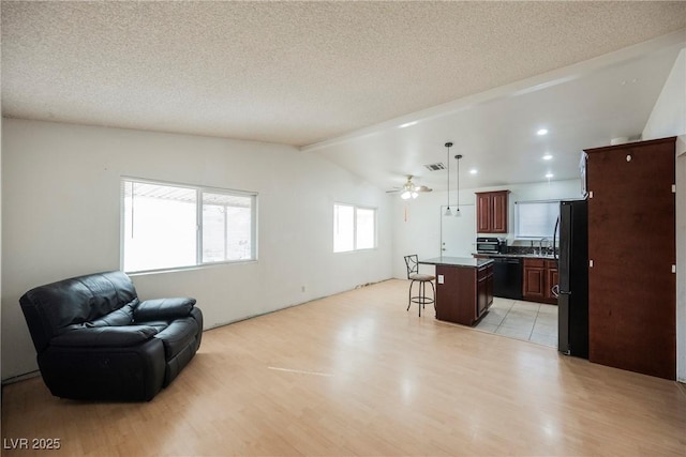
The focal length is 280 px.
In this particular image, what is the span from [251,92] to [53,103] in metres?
1.71

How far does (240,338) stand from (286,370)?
1.14m

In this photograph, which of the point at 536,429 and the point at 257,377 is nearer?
the point at 536,429

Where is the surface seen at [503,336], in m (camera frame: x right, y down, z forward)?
(2.12, 1.43, 3.74)

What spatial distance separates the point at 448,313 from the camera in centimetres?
431

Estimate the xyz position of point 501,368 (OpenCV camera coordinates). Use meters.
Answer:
(1.61, 1.43, 2.88)

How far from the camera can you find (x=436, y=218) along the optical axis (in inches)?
295

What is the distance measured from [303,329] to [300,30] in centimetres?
350

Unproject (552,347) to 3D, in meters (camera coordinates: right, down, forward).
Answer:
(2.52, 1.43, 3.40)

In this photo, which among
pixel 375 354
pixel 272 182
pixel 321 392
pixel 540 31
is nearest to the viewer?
pixel 540 31

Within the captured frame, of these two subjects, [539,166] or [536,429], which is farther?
[539,166]

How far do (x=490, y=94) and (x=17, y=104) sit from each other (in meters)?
4.37

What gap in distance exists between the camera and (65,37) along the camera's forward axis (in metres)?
1.74

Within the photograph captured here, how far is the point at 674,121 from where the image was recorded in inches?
103

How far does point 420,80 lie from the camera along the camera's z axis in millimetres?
2688

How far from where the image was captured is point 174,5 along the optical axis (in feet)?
5.16

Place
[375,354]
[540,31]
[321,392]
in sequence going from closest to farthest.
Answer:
[540,31] → [321,392] → [375,354]

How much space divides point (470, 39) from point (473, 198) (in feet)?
17.8

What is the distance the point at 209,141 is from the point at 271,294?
102 inches

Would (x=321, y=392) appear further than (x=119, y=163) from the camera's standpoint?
No

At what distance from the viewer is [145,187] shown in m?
3.52

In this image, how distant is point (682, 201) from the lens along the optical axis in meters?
2.55

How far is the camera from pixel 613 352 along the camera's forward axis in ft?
9.43
